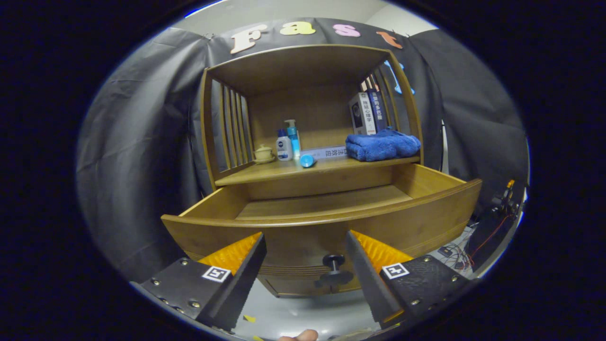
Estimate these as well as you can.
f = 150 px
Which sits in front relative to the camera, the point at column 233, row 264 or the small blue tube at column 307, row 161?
The point at column 233, row 264

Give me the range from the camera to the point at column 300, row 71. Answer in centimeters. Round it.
Approximately 43 cm

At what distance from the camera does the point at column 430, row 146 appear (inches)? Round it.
Approximately 27 in

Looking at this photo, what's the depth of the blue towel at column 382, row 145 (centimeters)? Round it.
Approximately 30 cm

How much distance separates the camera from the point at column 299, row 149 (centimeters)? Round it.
Approximately 60 cm

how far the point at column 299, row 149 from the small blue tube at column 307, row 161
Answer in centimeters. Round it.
Approximately 27 cm

